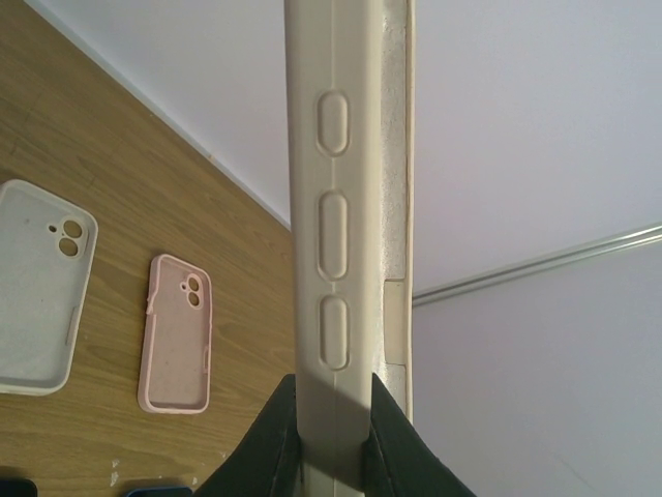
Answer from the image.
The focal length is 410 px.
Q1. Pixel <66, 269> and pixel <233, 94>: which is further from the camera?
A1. Pixel <233, 94> is deeper.

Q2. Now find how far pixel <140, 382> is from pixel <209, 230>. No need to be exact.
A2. Roughly 0.21 metres in a straight line.

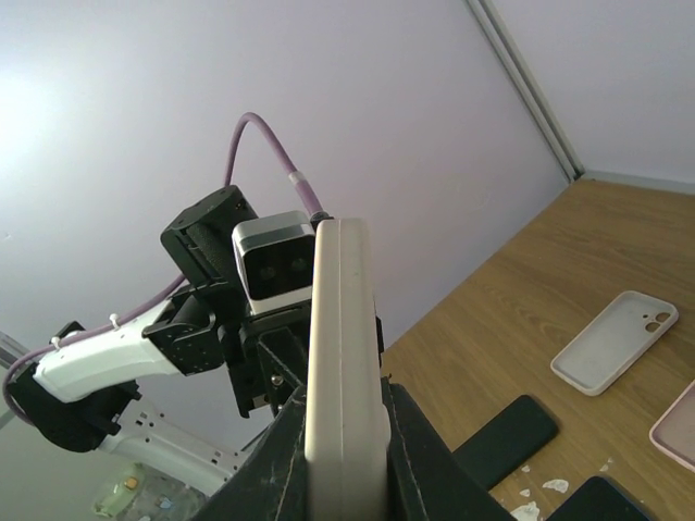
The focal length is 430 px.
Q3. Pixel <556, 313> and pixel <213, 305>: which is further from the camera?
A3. Pixel <556, 313> is deeper.

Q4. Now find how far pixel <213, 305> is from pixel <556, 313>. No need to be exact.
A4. Roughly 0.51 metres in a straight line.

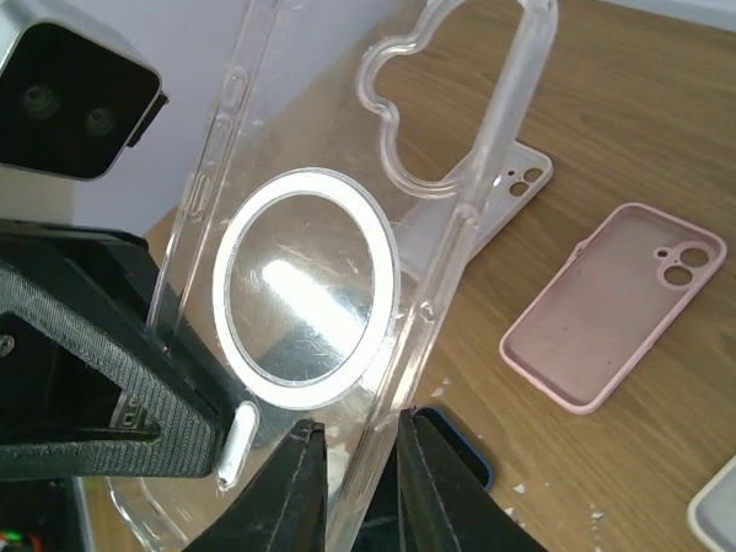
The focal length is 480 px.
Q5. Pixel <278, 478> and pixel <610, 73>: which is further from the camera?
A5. Pixel <610, 73> is deeper.

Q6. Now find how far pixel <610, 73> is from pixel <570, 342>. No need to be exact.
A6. Roughly 0.26 metres in a straight line.

